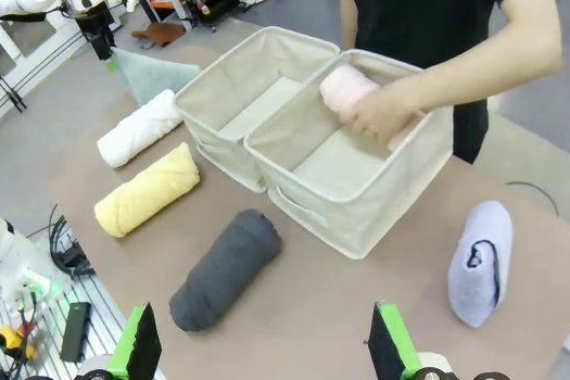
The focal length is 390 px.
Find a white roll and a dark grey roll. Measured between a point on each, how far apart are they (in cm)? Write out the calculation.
White roll: at (157, 116), depth ≈ 85.7 cm
Dark grey roll: at (249, 243), depth ≈ 57.9 cm
Difference in the image plane ≈ 33.5 cm
Depth difference = 85.7 - 57.9 = 27.8 cm
Straight-line distance = sqrt(difference in the image plane^2 + depth difference^2) = sqrt(33.5^2 + 27.8^2) = 43.5 cm
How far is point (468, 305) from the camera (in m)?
0.437
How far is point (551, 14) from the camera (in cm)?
39.4
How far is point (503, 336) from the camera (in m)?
0.445
